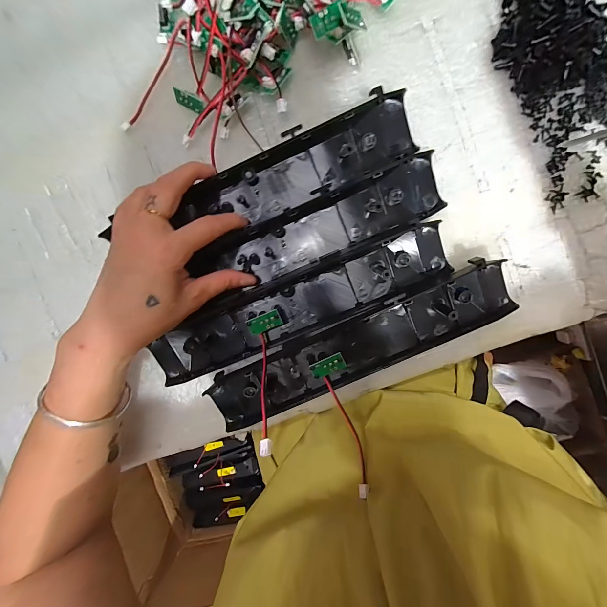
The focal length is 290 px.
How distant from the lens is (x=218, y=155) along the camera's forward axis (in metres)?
0.251

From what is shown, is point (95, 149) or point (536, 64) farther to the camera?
point (95, 149)

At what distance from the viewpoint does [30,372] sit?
0.293 meters

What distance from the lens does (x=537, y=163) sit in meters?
0.244

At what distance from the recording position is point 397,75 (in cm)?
24.4

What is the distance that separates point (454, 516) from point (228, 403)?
0.636ft

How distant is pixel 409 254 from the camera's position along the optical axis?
25.2 cm

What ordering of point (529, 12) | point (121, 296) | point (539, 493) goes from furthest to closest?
point (529, 12) → point (121, 296) → point (539, 493)

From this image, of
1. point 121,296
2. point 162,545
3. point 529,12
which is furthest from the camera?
point 162,545

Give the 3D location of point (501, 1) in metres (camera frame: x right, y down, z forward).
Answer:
(0.159, -0.243, 0.231)

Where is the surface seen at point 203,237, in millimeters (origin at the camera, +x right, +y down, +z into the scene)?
(-74, -49, 211)

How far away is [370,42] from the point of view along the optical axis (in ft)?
0.797

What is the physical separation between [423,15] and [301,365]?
1.036 ft

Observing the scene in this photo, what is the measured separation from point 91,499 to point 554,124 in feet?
1.618

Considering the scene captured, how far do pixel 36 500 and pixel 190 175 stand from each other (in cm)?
26.1

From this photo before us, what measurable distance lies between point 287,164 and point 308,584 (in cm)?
29.1

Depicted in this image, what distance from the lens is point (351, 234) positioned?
0.254 metres

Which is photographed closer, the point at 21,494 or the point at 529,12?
the point at 21,494

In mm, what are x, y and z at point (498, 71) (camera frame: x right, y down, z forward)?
(161, -192, 237)

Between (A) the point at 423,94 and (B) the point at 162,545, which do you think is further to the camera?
(B) the point at 162,545

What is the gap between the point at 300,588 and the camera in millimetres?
157

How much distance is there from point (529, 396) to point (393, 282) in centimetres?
87.4

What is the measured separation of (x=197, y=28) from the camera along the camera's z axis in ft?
0.745
